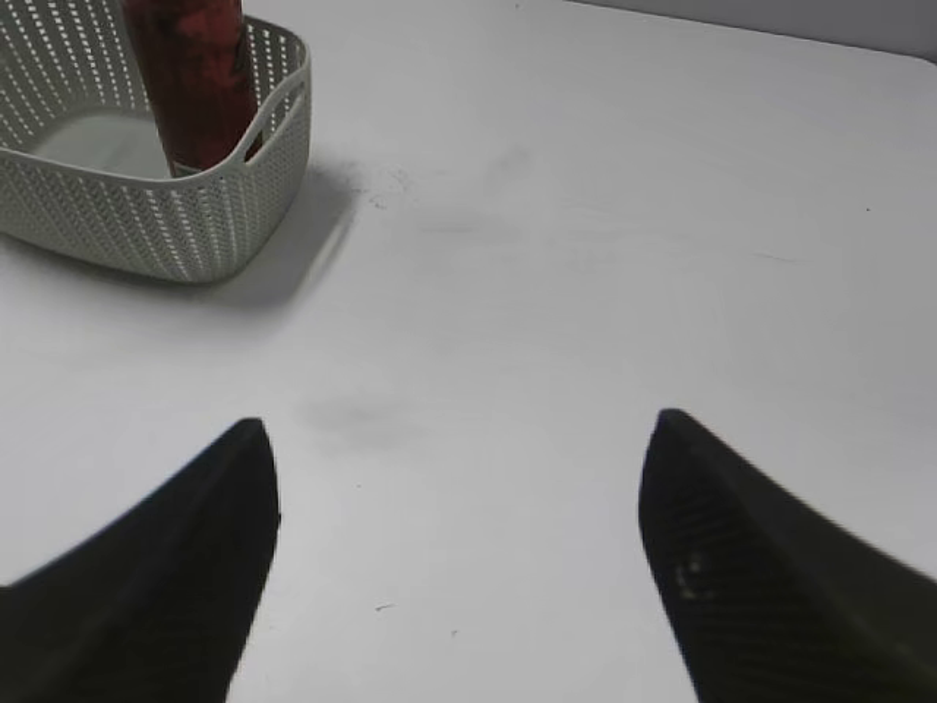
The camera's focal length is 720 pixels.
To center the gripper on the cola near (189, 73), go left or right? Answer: Left
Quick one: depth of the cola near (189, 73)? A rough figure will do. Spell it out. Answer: Three hundred sixty millimetres
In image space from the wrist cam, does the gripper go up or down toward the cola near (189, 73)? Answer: Up
